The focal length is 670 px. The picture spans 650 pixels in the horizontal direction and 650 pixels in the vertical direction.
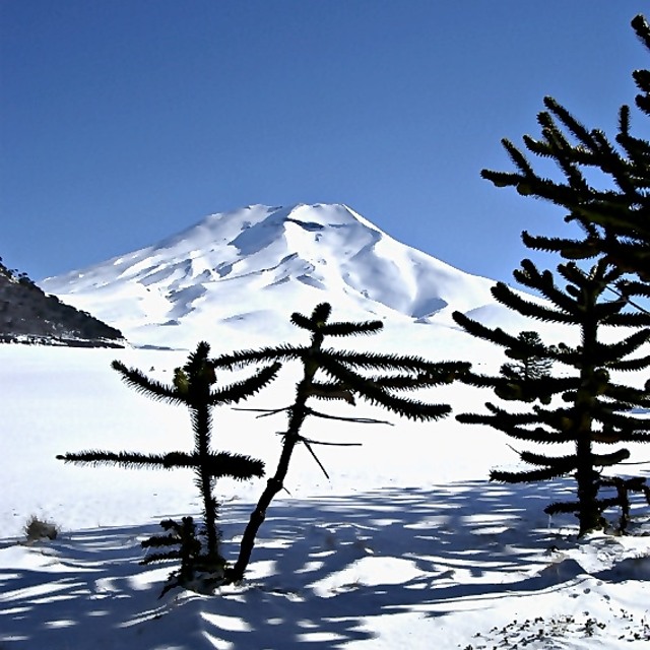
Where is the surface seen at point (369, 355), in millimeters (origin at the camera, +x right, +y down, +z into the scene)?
(273, 191, 4160)

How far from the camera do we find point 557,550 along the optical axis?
18.9 ft

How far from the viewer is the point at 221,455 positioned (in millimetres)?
4168

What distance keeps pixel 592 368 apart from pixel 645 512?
3868 millimetres

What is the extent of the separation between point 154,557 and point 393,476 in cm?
1095

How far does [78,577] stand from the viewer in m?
4.95

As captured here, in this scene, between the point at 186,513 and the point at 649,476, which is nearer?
the point at 186,513

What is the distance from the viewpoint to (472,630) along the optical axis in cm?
388

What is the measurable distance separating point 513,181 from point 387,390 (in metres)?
1.56

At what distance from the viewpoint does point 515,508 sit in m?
8.95

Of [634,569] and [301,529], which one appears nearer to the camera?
[634,569]

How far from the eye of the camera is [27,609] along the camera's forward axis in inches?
166

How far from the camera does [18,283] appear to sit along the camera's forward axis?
54.1 m

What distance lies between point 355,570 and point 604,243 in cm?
331

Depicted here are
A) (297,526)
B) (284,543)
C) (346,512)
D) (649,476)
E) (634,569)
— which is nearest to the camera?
(634,569)

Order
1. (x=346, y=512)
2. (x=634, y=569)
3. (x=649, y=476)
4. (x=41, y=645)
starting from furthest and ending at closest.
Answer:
(x=649, y=476), (x=346, y=512), (x=634, y=569), (x=41, y=645)

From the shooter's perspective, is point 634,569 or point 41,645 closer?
point 41,645

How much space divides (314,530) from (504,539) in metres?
1.88

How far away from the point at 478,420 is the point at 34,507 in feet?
25.5

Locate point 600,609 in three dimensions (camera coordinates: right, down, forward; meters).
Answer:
(1.68, 1.73, 4.10)

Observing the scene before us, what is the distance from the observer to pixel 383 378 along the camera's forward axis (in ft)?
13.6

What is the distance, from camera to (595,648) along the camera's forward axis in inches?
137

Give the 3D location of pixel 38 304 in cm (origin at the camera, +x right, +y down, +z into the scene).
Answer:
(-2186, -159, 5138)
